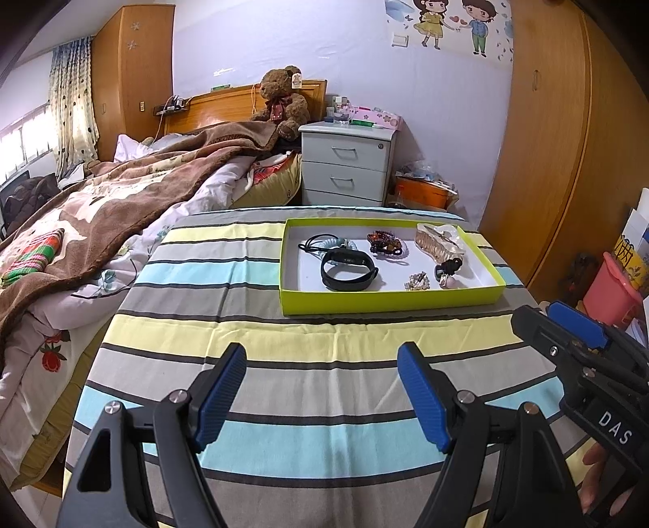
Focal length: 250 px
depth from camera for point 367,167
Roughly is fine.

Estimated at 97cm.

